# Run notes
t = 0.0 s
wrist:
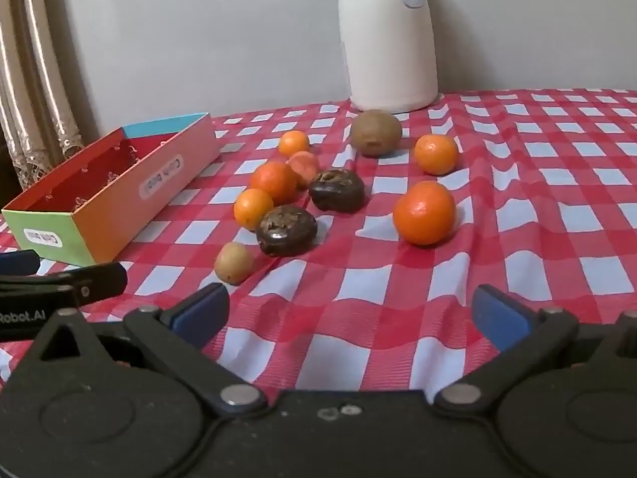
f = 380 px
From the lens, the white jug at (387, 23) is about 0.42 meters away.
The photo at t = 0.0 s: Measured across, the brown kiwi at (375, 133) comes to 0.05 meters.
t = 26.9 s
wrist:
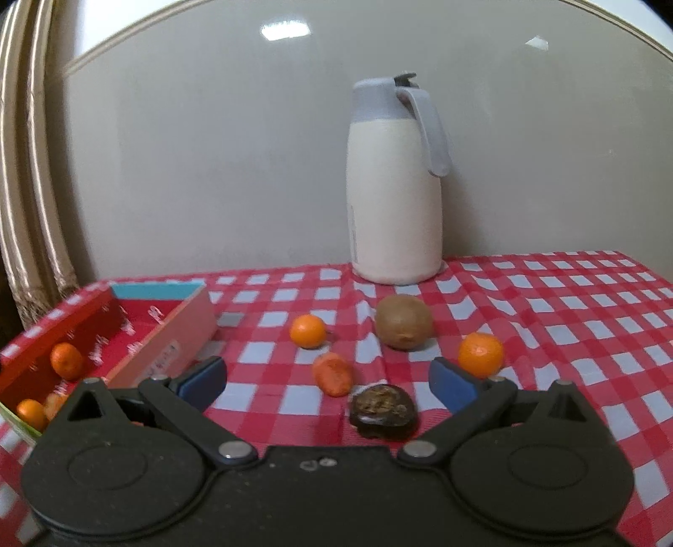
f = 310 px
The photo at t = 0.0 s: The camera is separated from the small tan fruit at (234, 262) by 0.22 meters.
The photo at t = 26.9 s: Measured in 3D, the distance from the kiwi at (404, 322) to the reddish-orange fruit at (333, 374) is 0.08 meters.
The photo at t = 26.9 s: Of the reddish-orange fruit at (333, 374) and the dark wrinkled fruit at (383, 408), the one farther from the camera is the reddish-orange fruit.
